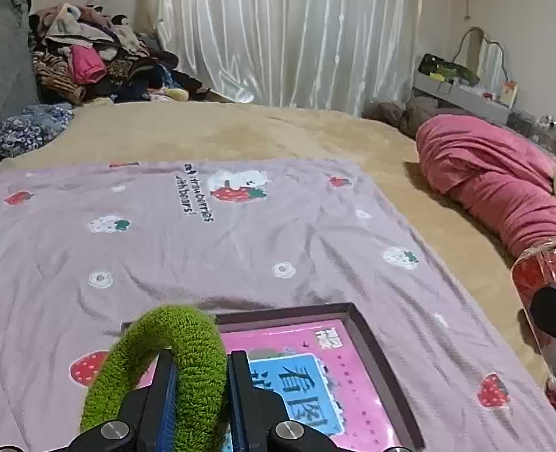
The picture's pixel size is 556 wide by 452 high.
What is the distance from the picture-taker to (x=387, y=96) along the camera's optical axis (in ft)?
9.565

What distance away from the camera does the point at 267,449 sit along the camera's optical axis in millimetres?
74

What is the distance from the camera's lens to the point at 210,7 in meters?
2.041

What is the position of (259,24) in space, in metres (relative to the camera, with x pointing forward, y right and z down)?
(2.216, -0.061, -1.396)

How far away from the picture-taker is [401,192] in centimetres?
92.9

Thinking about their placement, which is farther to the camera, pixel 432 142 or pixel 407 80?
pixel 407 80

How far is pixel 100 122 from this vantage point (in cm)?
115.5

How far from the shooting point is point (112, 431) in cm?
6.8

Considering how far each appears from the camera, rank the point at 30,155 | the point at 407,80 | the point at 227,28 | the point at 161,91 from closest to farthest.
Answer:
the point at 30,155 → the point at 161,91 → the point at 227,28 → the point at 407,80

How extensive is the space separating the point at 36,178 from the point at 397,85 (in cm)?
296.6

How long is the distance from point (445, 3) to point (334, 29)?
4.216ft

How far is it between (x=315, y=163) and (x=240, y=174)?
0.237 meters

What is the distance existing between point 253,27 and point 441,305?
2.265 metres

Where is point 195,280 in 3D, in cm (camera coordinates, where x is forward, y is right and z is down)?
(49.5, -11.6, 7.6)

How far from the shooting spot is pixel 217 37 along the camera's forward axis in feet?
7.060

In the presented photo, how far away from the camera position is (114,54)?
4.934 feet

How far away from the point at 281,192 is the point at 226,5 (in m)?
1.934

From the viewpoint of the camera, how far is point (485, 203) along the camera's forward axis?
0.810 meters

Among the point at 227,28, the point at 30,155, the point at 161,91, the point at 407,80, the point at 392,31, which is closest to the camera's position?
the point at 30,155

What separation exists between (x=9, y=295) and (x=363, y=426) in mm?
498

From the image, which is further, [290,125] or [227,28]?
[227,28]

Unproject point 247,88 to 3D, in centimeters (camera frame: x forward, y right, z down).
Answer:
(230.3, -17.3, -92.8)

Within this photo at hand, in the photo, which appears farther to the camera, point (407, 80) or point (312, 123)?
point (407, 80)
